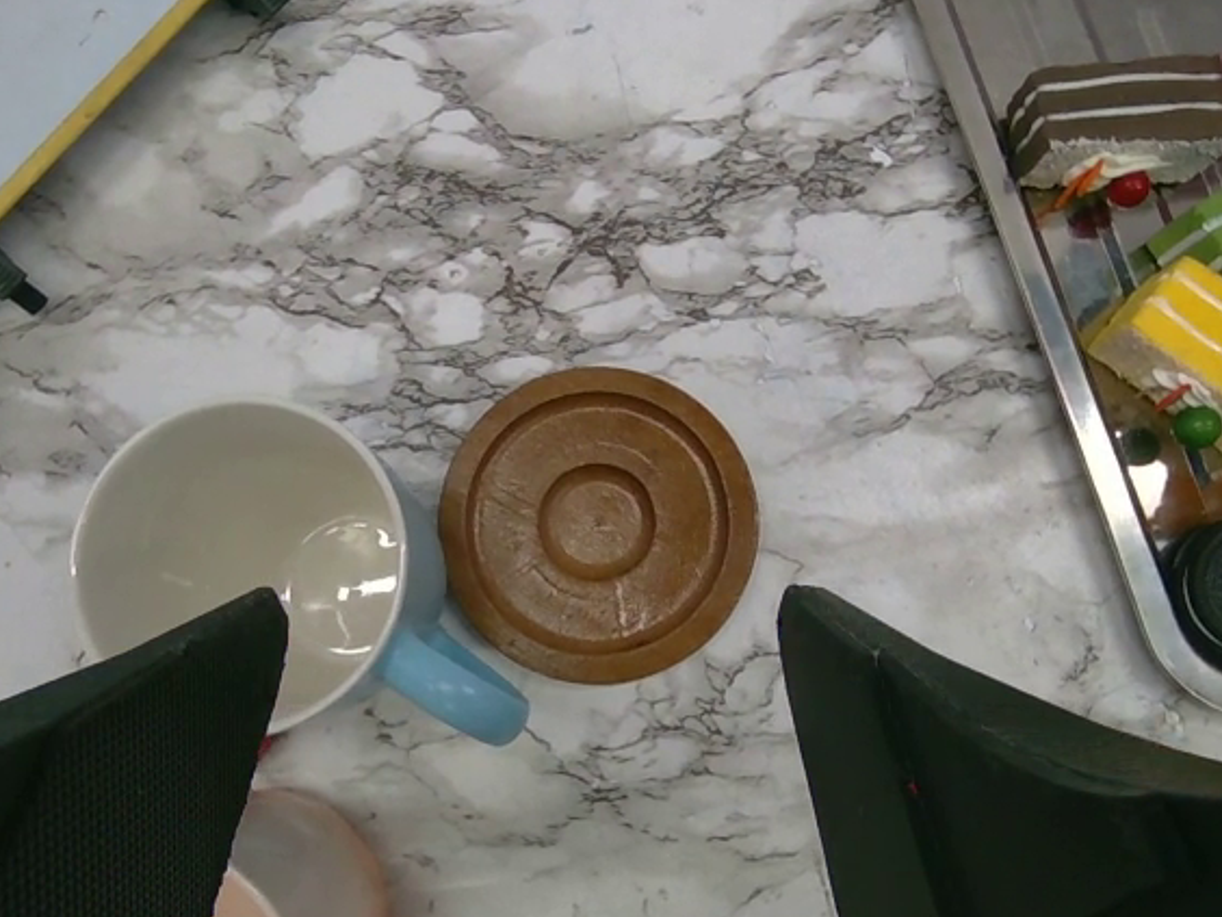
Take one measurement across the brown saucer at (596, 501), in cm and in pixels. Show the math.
True size: about 10.7 cm
Edges: (599, 369), (599, 681)
Apparent size = 681 - 369 = 312 px
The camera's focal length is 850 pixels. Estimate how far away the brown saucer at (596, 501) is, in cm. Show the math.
Distance = focal length * true size / apparent size = 850 * 10.7 / 312 = 29.2 cm
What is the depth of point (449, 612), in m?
0.295
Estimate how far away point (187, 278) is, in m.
0.325
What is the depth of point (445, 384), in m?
0.313
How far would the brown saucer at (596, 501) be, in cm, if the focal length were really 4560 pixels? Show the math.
Distance = focal length * true size / apparent size = 4560 * 10.7 / 312 = 156.4 cm
